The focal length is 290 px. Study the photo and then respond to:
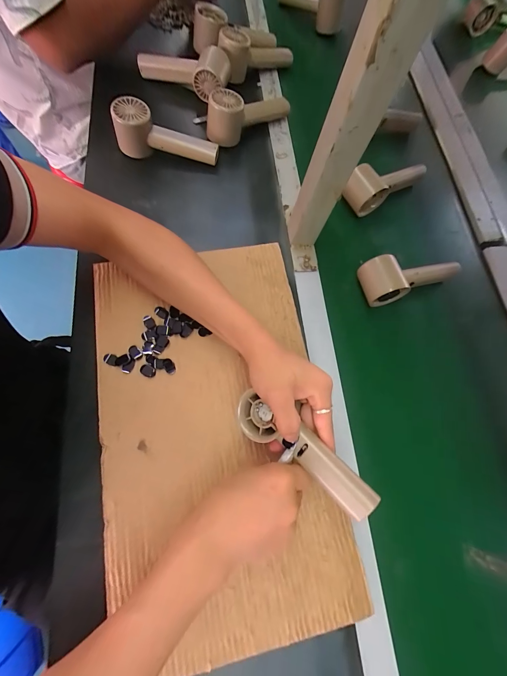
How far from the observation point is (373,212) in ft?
1.604

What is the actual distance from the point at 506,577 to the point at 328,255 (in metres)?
0.544

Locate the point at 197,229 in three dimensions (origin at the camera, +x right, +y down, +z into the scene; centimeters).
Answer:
(-10.3, -20.0, 53.0)

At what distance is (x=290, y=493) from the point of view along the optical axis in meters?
0.269

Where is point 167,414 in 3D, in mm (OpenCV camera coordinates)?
(-106, 94, 353)

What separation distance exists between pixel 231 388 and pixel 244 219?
0.295 metres

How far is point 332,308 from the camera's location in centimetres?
48.5

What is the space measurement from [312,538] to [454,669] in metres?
0.352

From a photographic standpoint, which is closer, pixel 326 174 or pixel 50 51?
pixel 326 174

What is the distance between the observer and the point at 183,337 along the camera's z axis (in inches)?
14.87

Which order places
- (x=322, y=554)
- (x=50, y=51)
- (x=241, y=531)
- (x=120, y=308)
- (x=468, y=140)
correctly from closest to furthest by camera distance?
(x=241, y=531) < (x=322, y=554) < (x=120, y=308) < (x=50, y=51) < (x=468, y=140)

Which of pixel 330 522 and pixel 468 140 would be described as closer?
pixel 330 522

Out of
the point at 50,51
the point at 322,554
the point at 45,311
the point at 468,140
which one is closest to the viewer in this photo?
the point at 322,554

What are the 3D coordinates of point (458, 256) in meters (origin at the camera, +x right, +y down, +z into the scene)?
(0.343, -0.136, 0.478)

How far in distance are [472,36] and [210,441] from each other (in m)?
1.095

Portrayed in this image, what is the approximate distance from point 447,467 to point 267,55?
0.822 m

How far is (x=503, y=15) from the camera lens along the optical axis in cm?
66.9

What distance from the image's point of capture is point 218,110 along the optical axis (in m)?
0.446

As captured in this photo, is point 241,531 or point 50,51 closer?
point 241,531

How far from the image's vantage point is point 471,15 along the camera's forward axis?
65.6cm

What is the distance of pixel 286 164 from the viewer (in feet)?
1.656

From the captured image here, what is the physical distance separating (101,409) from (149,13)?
0.765 m

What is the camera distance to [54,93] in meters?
0.576
